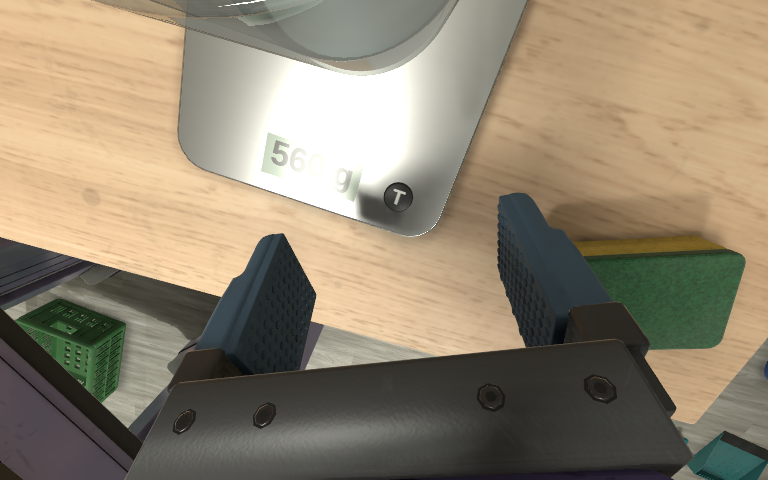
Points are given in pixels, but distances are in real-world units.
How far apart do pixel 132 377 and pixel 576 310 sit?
1.950m

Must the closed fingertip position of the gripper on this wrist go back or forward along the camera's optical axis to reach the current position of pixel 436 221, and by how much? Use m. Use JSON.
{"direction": "forward", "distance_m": 0.069}

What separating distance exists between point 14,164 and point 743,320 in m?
0.526

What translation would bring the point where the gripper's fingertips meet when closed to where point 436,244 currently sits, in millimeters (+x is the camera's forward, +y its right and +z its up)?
(94, 32, 2)

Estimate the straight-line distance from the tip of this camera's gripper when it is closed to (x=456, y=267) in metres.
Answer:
0.110

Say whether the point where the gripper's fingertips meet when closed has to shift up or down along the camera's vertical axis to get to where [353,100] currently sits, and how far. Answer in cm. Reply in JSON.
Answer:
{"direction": "up", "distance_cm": 8.3}

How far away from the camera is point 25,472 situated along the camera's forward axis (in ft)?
1.025

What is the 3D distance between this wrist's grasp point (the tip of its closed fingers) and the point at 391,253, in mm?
99

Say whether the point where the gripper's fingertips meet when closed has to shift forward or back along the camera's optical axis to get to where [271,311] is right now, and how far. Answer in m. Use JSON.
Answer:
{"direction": "back", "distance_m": 0.023}

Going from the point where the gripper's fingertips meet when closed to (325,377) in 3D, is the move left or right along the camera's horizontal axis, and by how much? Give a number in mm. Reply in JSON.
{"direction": "left", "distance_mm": 17}

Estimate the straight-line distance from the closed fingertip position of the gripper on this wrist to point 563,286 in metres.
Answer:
0.066

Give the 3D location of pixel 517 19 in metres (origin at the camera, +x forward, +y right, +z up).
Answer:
(0.161, 0.067, 0.110)

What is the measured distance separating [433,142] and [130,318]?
5.442 ft

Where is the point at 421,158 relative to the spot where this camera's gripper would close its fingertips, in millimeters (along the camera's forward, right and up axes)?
(57, 17, 52)

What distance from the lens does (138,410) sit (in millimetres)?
1555

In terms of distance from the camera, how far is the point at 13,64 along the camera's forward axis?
207 millimetres

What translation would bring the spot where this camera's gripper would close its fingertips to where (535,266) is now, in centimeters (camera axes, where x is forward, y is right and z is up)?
(-4.6, 3.6, -0.2)

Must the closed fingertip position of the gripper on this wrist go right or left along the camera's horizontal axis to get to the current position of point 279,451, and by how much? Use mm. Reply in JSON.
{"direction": "left", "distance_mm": 23}

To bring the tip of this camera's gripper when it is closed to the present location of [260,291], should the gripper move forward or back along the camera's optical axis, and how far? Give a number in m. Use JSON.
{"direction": "back", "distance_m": 0.028}

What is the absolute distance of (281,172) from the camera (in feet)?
0.648
